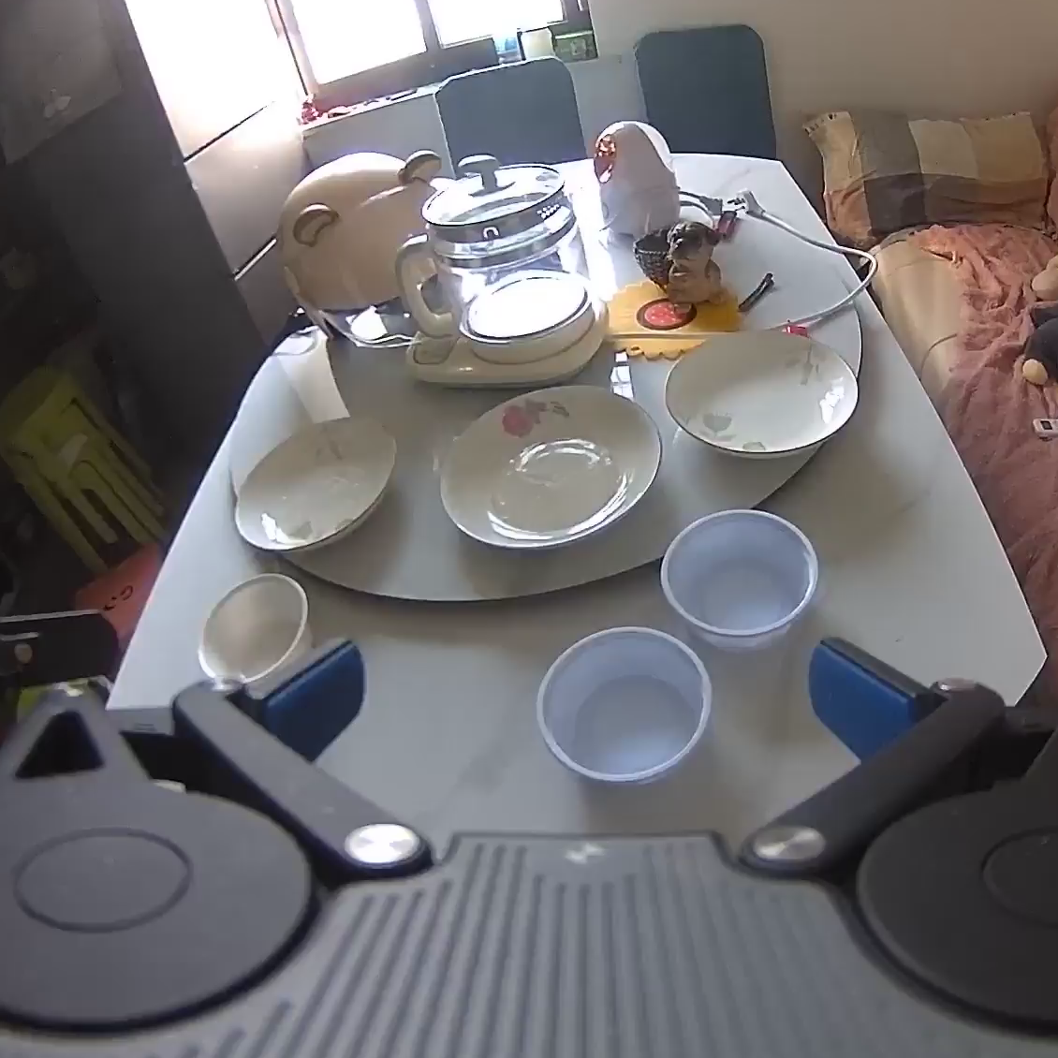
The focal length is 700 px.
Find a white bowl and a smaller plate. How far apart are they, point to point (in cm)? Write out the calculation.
White bowl: pixel (625, 699), depth ≈ 49.4 cm
Smaller plate: pixel (542, 471), depth ≈ 63.1 cm
Gap across the image ≈ 18.3 cm
Depth gap = 63.1 - 49.4 = 13.7 cm
Straight-line distance = √(gap across the image² + depth gap²) = √(18.3² + 13.7²) = 22.9 cm
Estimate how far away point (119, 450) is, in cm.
166.3
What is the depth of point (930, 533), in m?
0.546
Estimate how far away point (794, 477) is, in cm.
61.5
